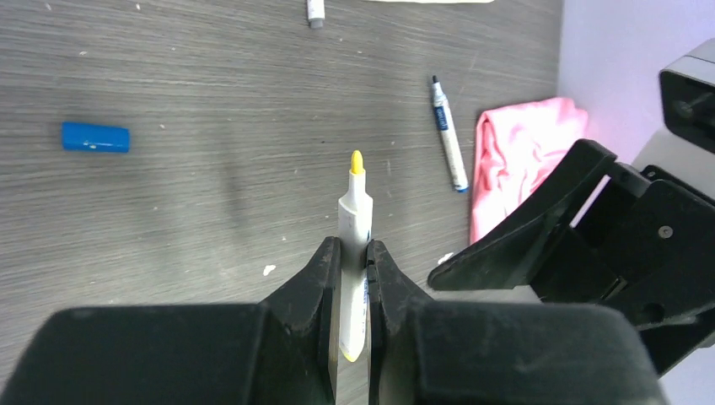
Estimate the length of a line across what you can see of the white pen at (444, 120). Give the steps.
Real size ~ 13.6 cm
Endpoints: (433, 76), (463, 192)
Apparent size = sqrt((463 - 433)**2 + (192 - 76)**2) = 120 px
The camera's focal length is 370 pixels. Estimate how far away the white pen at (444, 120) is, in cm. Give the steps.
Distance = focal length * real size / apparent size = 370 * 13.6 / 120 = 41.9 cm
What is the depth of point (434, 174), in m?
0.41
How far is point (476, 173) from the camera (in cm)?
45.5
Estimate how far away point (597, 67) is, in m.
0.56
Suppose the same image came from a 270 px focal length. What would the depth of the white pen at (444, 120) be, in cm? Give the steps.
Distance = focal length * real size / apparent size = 270 * 13.6 / 120 = 30.6 cm
